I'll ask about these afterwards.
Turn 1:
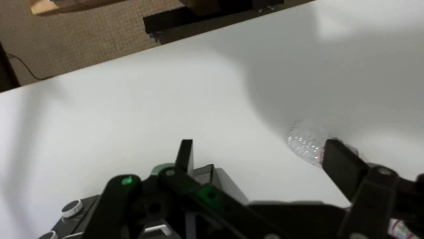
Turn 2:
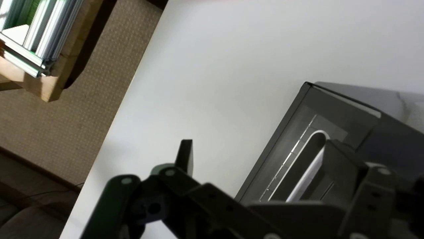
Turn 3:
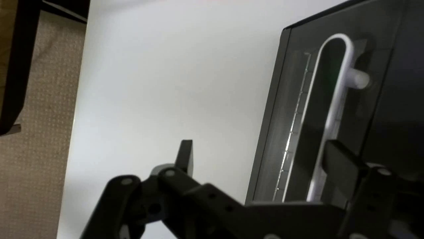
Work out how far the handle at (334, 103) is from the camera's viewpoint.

Around 15.5 centimetres.

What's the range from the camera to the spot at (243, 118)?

Approximately 36.7 centimetres.

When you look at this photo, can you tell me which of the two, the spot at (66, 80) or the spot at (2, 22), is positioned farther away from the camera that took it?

The spot at (66, 80), by depth.

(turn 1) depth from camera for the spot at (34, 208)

Depth: 64.0 centimetres.

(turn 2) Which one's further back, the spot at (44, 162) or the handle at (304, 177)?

Looks like the spot at (44, 162).

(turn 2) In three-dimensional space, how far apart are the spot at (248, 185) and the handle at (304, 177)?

About 22.1 centimetres, straight-line.

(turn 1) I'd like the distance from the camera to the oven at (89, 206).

Depth: 53.4 centimetres.

